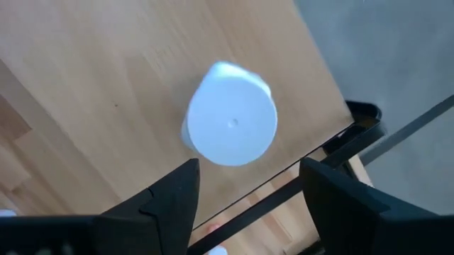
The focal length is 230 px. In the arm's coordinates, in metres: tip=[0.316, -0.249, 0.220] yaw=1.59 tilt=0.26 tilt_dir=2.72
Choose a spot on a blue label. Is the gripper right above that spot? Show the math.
Blue label: pixel (230, 124)
Going straight down, the gripper lands at: (235, 139)
Gap right in the picture: about -0.012 m
Gap up in the picture: about 0.022 m
Picture right, in the arm's axes = (cos(yaw), sin(yaw)) = (cos(1.59), sin(1.59)) = (-0.019, 1.000)
Picture up, in the arm's axes = (-sin(yaw), cos(yaw)) = (-1.000, -0.019)
Move = gap right * picture right + gap up * picture up = -0.012 * (-0.019, 1.000) + 0.022 * (-1.000, -0.019) = (-0.022, -0.012) m
Goal = tip + move = (0.316, -0.249) + (-0.022, -0.012) = (0.294, -0.261) m
Distance to move = sqrt((-0.022)^2 + (-0.012)^2) = 0.025 m
Lined up (within 0.02 m)? 0.025 >= 0.02, so no
